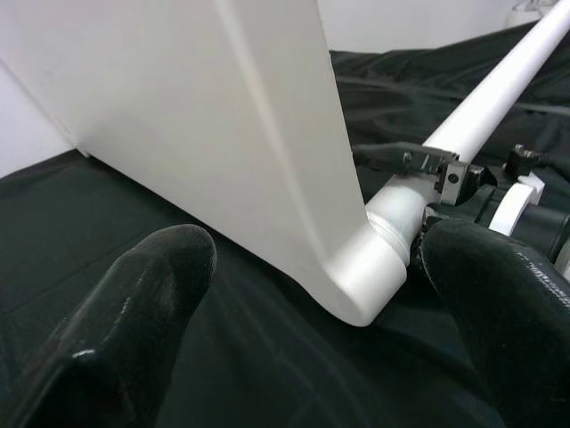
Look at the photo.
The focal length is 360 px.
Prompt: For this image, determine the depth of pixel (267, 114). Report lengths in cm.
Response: About 13.5 cm

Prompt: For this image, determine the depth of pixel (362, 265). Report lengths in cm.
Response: About 18.8 cm

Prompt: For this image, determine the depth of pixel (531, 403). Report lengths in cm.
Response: About 6.5 cm

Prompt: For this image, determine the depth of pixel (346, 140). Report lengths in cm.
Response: About 16.3 cm

